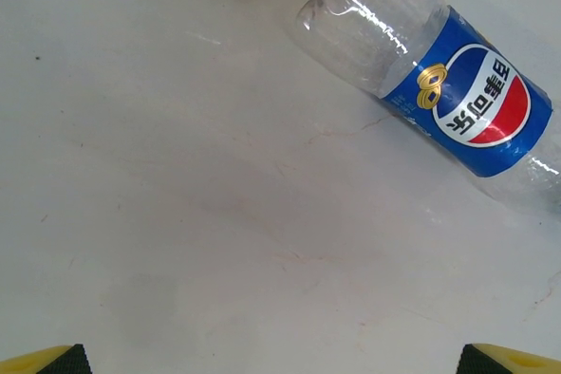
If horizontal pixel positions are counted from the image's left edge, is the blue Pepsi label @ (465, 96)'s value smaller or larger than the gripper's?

larger

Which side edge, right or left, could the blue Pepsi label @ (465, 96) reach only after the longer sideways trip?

left

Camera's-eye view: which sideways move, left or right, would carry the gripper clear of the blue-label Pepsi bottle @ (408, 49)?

left

